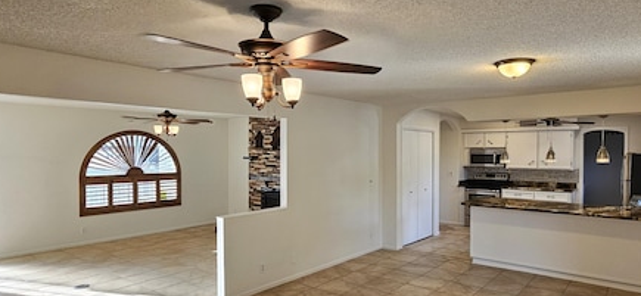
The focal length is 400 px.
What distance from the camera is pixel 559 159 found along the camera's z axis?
7.18 meters

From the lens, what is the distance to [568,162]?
279 inches

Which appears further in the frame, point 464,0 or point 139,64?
point 139,64

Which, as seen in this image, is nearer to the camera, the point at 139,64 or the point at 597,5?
the point at 597,5

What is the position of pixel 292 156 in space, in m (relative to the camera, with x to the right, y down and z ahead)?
(-0.32, 0.12, 5.02)

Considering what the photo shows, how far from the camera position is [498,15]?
2.19 meters

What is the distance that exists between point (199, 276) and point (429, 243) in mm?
3695

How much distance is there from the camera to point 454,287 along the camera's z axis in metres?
4.48

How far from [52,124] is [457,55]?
6.68 m

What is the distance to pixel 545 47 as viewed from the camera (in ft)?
9.23

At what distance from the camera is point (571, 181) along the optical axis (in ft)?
24.0

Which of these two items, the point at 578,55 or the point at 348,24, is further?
the point at 578,55

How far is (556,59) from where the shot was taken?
3.15m

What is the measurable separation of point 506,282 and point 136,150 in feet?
22.2

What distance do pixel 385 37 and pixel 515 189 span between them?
5969 mm

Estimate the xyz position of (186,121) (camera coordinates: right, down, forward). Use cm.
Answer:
(-212, -42, 672)

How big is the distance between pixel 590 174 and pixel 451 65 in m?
5.51

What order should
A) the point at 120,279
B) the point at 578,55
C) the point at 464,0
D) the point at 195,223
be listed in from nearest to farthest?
the point at 464,0 → the point at 578,55 → the point at 120,279 → the point at 195,223

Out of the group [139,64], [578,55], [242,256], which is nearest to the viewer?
[578,55]

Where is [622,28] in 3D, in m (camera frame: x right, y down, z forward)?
(1.88, -0.74, 2.37)

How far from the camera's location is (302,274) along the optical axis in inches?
201

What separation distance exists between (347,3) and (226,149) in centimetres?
742

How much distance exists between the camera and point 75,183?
720 cm
